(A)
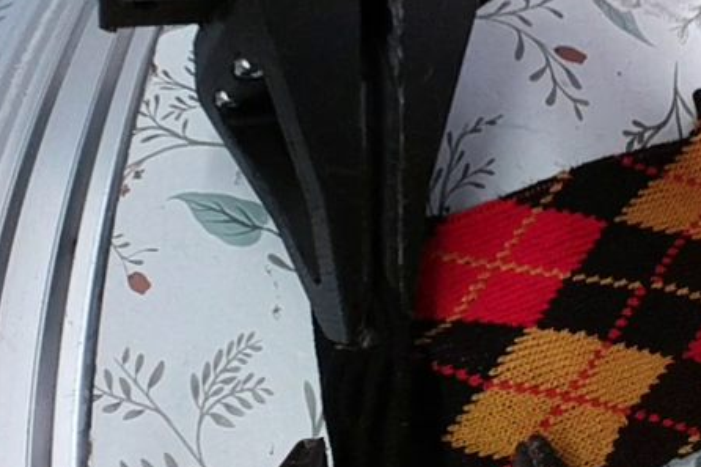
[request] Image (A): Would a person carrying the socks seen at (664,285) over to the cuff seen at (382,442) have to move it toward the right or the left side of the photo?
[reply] left
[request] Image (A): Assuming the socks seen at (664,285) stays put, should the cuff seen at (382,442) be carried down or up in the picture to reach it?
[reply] up
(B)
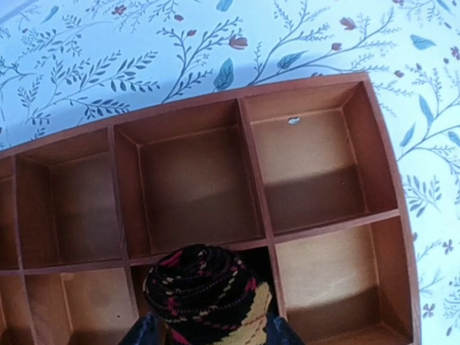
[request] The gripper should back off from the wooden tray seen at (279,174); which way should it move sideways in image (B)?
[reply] left
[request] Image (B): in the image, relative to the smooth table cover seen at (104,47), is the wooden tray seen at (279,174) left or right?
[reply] right
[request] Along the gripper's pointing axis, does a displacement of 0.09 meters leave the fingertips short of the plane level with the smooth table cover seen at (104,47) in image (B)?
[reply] yes
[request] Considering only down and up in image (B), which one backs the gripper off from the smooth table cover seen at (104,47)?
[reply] down
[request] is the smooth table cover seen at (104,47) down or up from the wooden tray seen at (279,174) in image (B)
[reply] up
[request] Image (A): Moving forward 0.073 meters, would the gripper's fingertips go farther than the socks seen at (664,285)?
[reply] yes
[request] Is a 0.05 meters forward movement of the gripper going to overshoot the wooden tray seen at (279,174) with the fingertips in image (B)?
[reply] no
